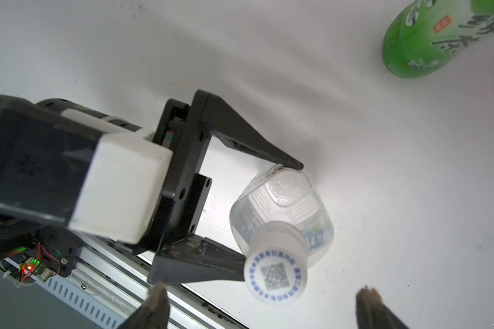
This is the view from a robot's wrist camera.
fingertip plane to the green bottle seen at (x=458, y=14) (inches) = 4.7
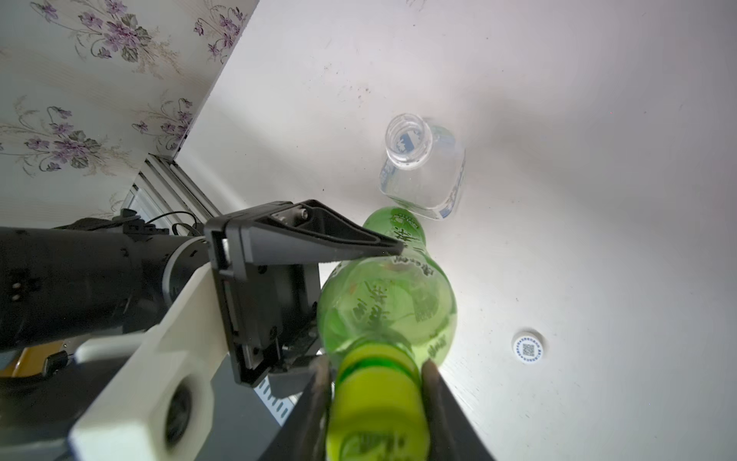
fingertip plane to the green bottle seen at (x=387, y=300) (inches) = 1.0
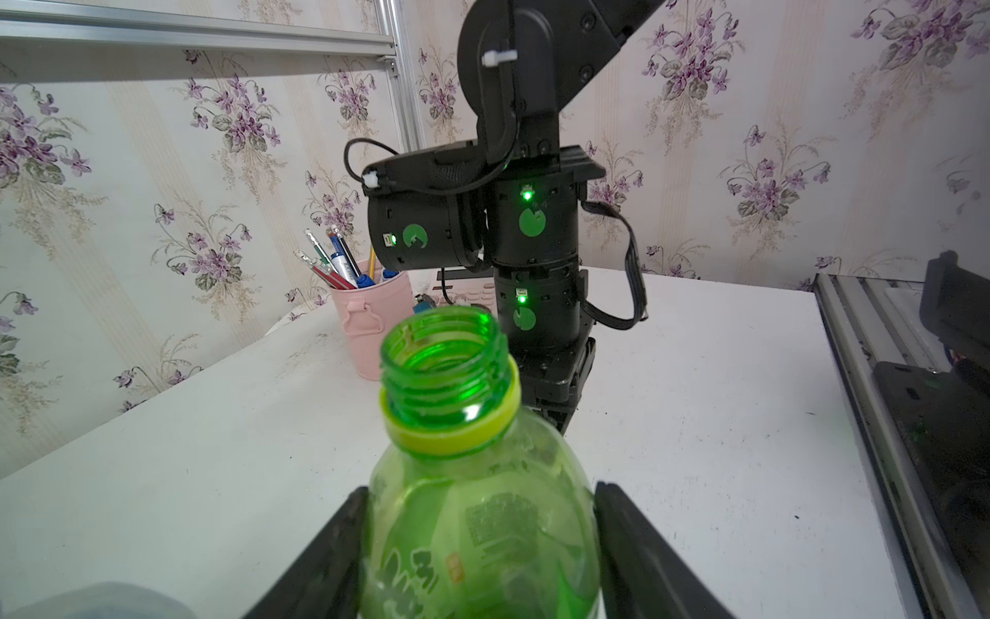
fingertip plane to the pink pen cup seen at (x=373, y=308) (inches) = 10.7
